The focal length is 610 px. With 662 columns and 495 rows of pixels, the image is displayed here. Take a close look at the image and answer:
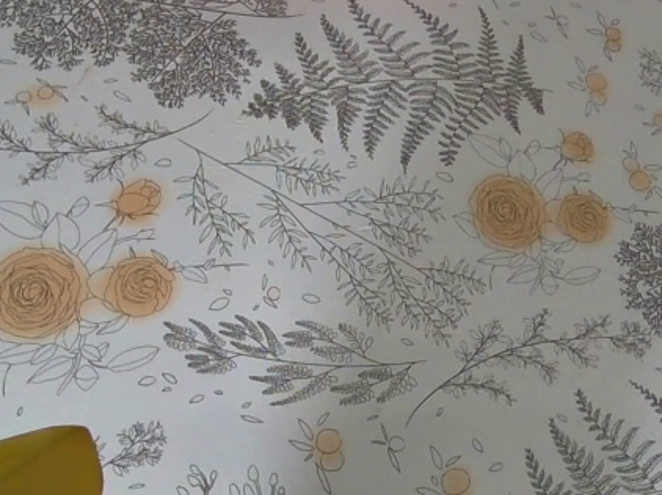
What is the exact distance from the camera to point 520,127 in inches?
12.34

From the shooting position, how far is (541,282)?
29.2 cm

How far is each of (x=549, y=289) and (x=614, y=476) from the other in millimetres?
90

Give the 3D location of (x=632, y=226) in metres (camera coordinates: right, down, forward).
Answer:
(0.158, -0.011, 0.305)

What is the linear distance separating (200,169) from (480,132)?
14.2cm

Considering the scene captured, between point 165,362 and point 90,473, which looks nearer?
point 90,473

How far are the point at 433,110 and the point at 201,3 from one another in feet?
0.426

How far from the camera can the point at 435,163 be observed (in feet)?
0.994

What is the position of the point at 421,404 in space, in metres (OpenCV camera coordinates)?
(0.040, 0.070, 0.270)

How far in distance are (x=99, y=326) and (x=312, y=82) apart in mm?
151

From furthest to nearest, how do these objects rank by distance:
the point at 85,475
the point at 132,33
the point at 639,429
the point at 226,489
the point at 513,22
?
1. the point at 513,22
2. the point at 132,33
3. the point at 639,429
4. the point at 226,489
5. the point at 85,475

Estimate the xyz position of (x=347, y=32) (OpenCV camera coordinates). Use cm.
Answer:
(0.9, -11.3, 31.8)

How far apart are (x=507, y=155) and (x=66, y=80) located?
0.711 ft

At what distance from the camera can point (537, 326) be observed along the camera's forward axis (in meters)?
0.285

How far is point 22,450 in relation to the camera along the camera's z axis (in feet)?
0.289

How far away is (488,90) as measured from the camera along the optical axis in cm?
31.8

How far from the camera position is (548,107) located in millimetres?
319

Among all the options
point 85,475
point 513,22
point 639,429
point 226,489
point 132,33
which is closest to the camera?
point 85,475

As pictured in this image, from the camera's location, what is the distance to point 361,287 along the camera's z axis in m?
0.282

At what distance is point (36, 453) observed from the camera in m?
0.086

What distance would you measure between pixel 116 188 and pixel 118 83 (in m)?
0.053

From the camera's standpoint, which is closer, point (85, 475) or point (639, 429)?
point (85, 475)

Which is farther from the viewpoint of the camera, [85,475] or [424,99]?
[424,99]
